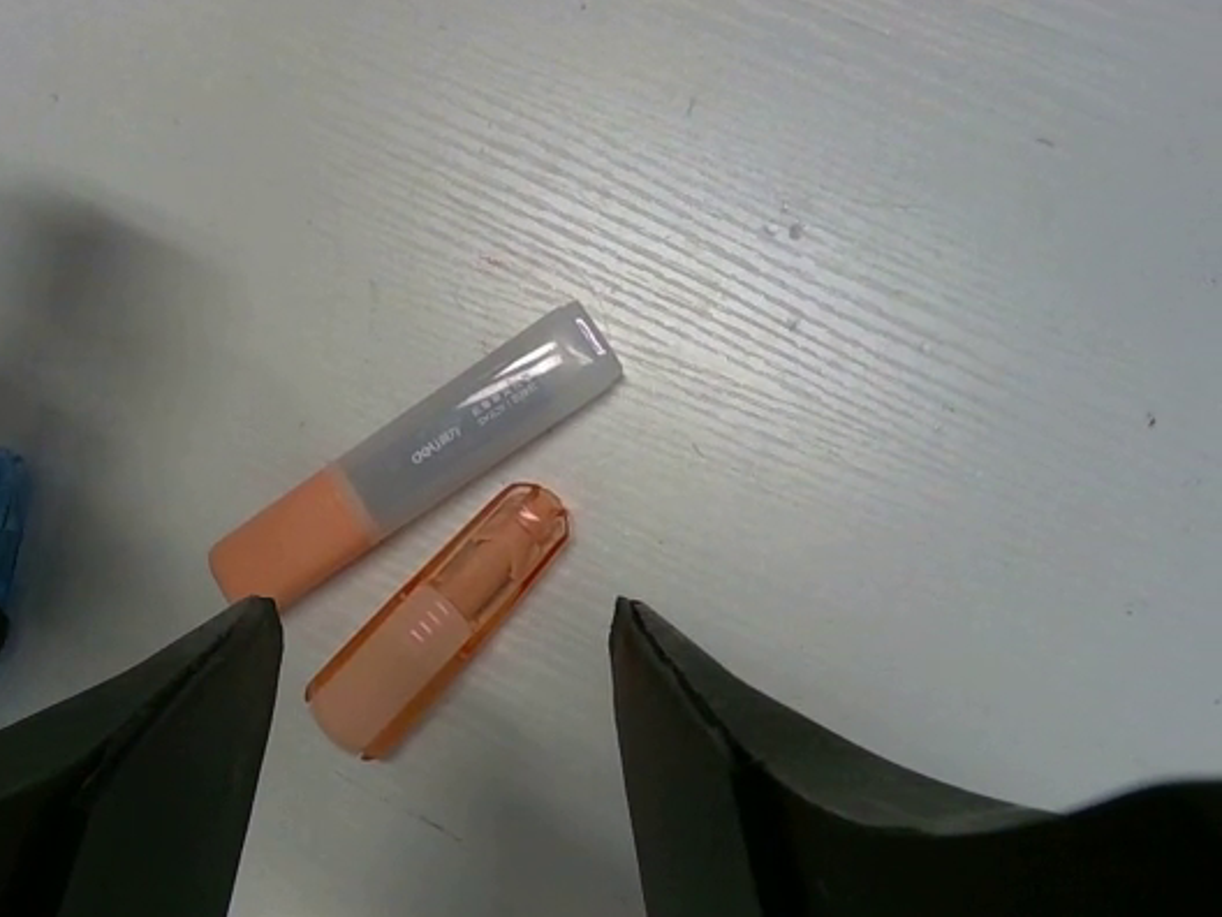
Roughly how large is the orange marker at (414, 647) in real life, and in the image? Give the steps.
True size: about 8.4 cm
Opposite edges: (332, 736), (555, 498)
Size in pixels = sqrt((555 - 332)^2 + (736 - 498)^2) = 326 px
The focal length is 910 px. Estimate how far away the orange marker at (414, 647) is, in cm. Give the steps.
Depth = focal length * true size / size in pixels = 910 * 8.4 / 326 = 23.4 cm
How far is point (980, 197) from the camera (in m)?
0.21
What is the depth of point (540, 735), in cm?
23.5
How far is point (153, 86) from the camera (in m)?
0.26
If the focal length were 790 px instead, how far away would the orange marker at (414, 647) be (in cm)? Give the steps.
Depth = focal length * true size / size in pixels = 790 * 8.4 / 326 = 20.4 cm
